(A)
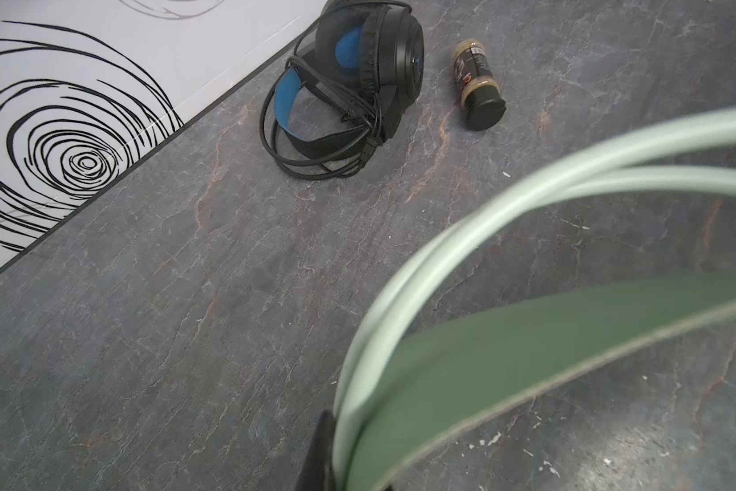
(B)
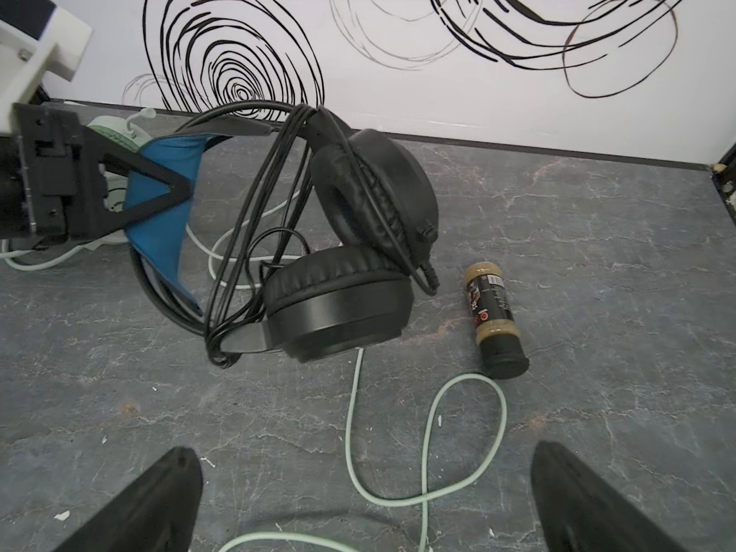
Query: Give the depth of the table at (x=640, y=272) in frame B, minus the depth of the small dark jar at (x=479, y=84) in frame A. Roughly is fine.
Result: 7cm.
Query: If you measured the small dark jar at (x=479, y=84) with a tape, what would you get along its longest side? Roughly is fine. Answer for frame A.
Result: Around 11cm.
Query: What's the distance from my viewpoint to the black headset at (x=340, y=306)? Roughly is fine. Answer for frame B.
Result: Around 20cm.
